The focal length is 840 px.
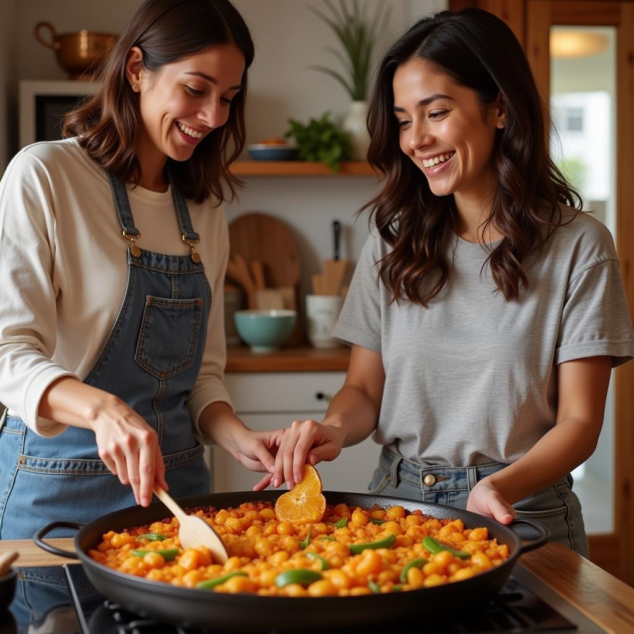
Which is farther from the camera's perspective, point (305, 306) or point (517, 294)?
point (305, 306)

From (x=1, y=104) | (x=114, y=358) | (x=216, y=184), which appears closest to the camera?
(x=114, y=358)

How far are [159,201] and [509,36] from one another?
0.76 meters

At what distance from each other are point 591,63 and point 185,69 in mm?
2287

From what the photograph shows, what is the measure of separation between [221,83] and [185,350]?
529 millimetres

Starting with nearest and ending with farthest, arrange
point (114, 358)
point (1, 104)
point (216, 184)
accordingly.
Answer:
point (114, 358) → point (216, 184) → point (1, 104)

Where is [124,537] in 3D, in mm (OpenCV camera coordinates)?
(-266, 304, 1152)

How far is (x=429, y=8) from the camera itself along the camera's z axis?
10.7ft

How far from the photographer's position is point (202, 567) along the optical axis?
105 cm

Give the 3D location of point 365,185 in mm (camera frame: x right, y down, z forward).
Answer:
(207, -562, 3564)

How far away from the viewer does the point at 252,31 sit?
3213mm

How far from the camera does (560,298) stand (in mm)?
1572

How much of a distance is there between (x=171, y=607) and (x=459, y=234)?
107cm

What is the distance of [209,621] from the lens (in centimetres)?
91

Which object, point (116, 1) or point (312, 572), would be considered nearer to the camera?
point (312, 572)

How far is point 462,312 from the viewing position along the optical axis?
165 cm

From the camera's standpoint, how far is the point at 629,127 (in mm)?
3332

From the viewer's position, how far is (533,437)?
1579mm

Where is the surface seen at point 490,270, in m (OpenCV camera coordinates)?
(0.34, -0.09, 1.64)

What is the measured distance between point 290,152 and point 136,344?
1.87 meters

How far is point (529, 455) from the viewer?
1469 millimetres

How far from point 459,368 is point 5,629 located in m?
0.94
